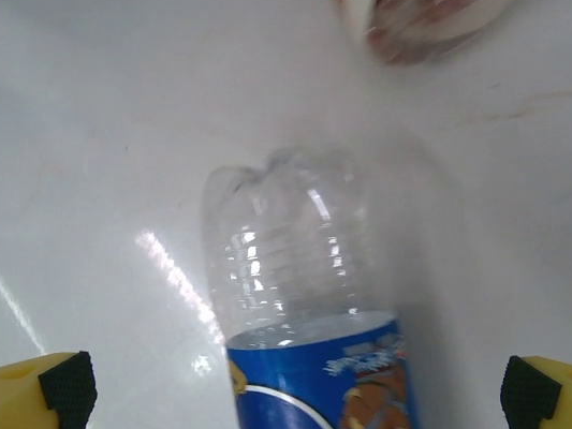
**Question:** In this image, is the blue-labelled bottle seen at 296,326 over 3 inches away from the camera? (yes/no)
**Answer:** Yes

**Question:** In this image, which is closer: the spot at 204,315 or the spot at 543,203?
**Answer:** The spot at 543,203

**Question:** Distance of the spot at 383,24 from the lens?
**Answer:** Approximately 5.5 inches

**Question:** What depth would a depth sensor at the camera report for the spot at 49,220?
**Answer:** Approximately 9.1 inches

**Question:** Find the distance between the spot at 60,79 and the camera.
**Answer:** Approximately 9.1 inches

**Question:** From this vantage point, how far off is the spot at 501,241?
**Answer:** Approximately 6.5 inches

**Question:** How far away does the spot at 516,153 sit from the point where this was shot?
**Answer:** Approximately 6.5 inches

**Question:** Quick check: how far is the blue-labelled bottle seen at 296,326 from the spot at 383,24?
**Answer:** Approximately 4.2 inches

